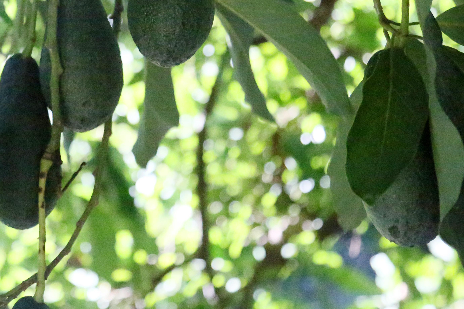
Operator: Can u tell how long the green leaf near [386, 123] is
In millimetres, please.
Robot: 103
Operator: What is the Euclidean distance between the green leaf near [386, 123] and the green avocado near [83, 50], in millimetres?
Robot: 223
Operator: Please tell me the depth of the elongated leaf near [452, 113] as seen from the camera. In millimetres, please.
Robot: 746
